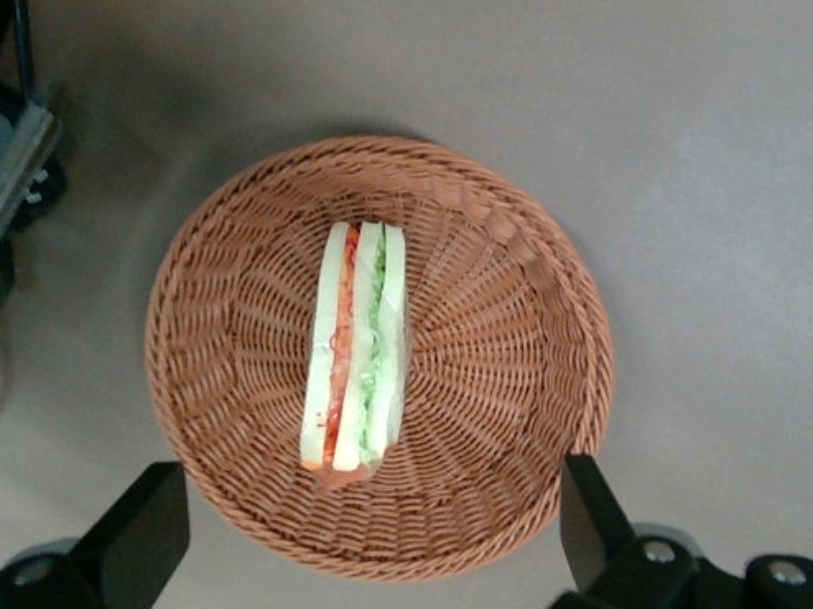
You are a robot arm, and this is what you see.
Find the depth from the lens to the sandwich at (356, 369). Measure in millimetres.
345 mm
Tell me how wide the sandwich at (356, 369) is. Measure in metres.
0.052 m
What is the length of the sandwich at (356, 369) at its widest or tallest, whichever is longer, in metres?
0.151 m
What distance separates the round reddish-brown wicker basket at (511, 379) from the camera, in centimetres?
42.9 cm
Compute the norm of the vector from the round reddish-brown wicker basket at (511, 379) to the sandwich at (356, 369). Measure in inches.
4.9 in
